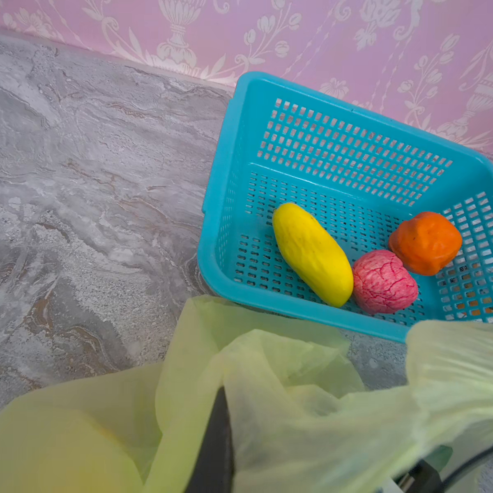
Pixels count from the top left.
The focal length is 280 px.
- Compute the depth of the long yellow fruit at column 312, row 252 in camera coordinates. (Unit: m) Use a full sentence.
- Relative to the camera, the long yellow fruit at column 312, row 252 sits at a depth of 0.300 meters.
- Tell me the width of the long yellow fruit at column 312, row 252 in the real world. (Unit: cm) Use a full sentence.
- The breadth of the long yellow fruit at column 312, row 252 is about 5.3 centimeters.
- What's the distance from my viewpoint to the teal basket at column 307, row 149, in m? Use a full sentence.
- The camera is separated from the teal basket at column 307, row 149 by 0.383 meters.
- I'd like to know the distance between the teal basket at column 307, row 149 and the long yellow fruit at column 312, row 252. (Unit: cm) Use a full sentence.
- Measured in 3D, the distance from the teal basket at column 307, row 149 to the long yellow fruit at column 312, row 252 is 15.5 centimeters.
